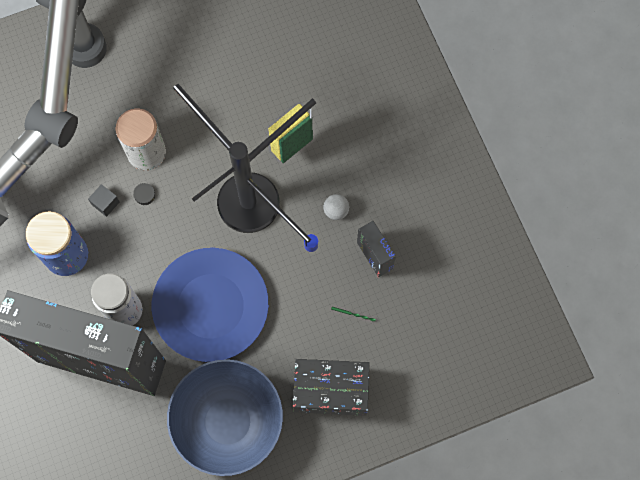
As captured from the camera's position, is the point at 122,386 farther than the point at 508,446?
No

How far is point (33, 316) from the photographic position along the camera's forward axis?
1.603 meters

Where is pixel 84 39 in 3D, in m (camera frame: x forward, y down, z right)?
(1.927, -0.337, -0.396)

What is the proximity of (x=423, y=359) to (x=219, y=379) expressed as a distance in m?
0.330

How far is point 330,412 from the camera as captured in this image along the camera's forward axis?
1.813 metres

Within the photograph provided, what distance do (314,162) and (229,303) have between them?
0.282 meters

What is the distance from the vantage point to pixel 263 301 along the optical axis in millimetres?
1864

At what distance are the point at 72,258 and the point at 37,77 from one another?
1.202 feet

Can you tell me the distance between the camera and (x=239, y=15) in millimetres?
2022

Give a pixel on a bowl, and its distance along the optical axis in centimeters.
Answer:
[224, 417], 182.7 centimeters

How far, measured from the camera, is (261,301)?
1865mm

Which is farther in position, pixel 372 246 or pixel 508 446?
pixel 508 446

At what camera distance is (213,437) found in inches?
71.60

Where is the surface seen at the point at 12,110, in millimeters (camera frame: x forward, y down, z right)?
(1973, -223, -529)

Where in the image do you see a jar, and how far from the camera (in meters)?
(116, 299), 1.737 meters

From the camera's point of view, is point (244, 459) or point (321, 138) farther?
point (321, 138)

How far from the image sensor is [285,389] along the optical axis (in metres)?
1.843

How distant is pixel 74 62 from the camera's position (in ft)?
6.482

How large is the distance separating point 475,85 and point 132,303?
51.87 inches
